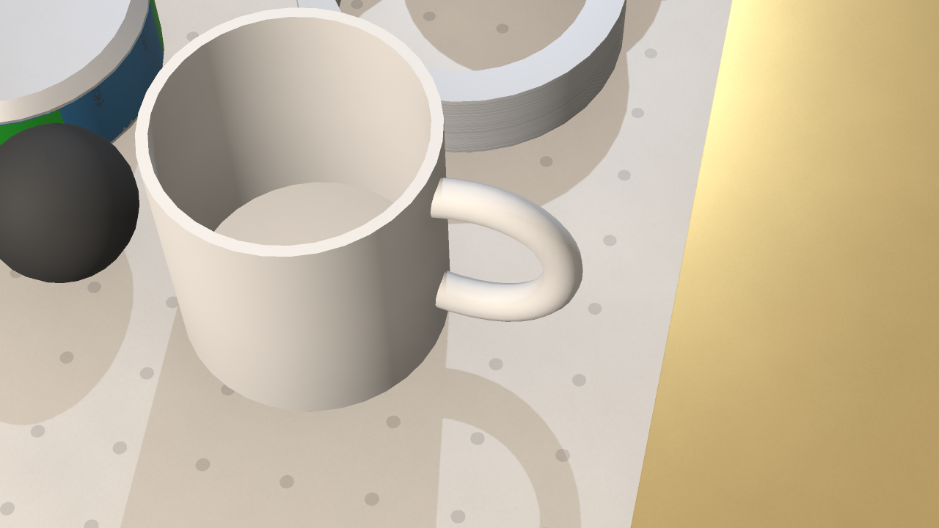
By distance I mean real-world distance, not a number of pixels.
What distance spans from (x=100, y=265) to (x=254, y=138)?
5.3 cm

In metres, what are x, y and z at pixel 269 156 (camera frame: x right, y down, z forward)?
(-0.055, -0.029, 0.493)

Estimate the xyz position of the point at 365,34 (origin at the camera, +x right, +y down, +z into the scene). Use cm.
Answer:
(-2.6, -5.7, 44.5)

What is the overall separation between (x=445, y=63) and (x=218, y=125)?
9.1cm

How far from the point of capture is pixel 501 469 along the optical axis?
464mm

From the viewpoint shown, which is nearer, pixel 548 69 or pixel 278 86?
pixel 278 86

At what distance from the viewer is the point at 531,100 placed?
0.504m

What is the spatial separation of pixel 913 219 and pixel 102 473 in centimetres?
23.2

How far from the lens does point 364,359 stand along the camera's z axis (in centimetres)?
45.7

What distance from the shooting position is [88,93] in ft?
1.618

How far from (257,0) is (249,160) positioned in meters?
0.078

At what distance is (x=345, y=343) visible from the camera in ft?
1.467

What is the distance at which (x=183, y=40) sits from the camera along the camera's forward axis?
0.541 meters

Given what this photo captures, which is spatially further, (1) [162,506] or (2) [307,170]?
(2) [307,170]

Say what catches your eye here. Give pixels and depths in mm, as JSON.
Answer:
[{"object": "mug", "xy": [314, 170], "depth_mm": 503}]

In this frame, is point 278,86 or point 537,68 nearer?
point 278,86

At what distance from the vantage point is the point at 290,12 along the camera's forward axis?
0.448 metres

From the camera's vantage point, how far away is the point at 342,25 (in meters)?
0.446
